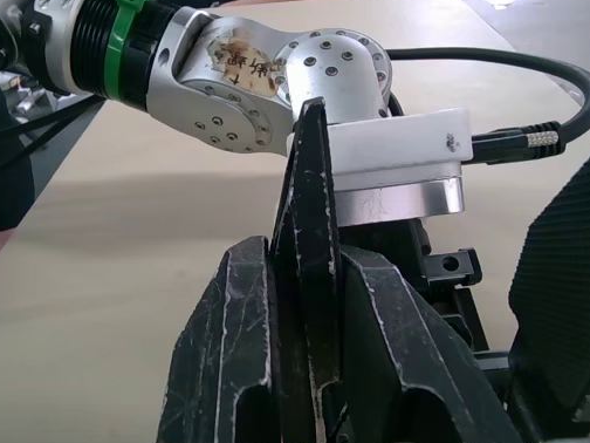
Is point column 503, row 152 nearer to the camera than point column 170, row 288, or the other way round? Point column 503, row 152.
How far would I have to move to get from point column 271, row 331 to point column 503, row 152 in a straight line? 9.9 cm.
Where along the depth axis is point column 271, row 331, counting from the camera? 6.4 cm.
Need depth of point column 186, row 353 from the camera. 6.3 cm.
